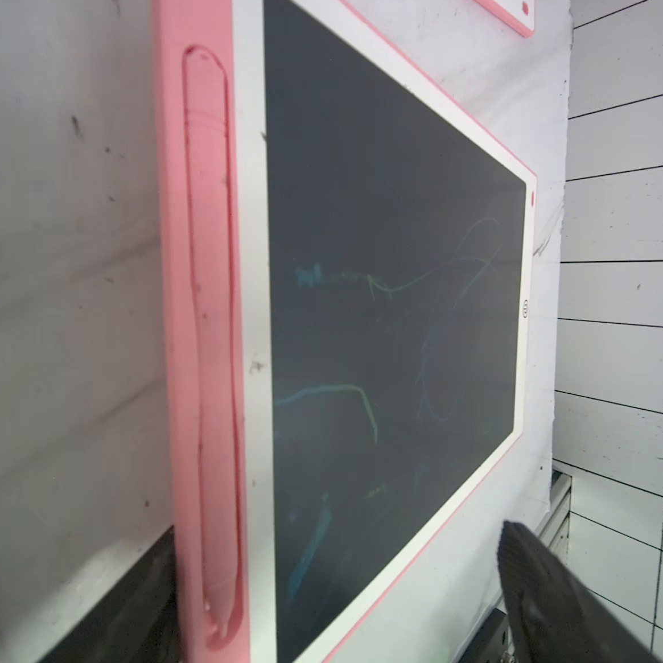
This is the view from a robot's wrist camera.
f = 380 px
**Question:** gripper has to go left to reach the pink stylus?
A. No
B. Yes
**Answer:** B

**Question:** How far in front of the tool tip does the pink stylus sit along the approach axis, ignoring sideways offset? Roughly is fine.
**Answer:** 2 centimetres

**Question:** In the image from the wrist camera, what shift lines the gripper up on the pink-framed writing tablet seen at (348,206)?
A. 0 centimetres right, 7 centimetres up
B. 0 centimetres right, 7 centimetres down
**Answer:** A

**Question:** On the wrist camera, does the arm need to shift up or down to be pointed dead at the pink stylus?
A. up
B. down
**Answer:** A

